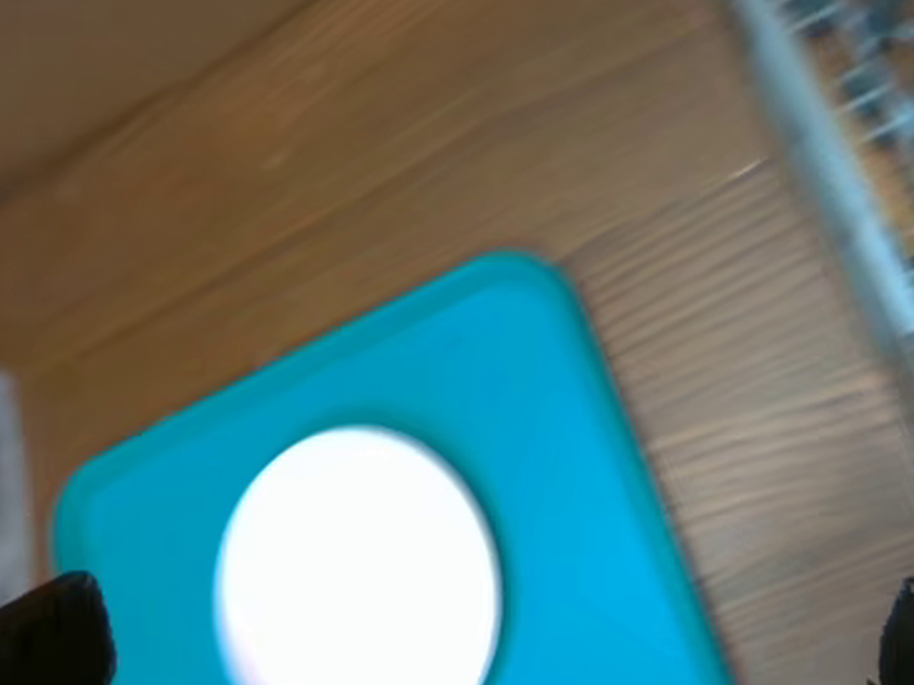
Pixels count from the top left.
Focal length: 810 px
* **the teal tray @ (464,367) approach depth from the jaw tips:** 14.0 inches.
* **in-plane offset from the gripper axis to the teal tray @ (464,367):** Left 0.8 inches, then down 6.0 inches.
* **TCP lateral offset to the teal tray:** Left 0.8 inches.
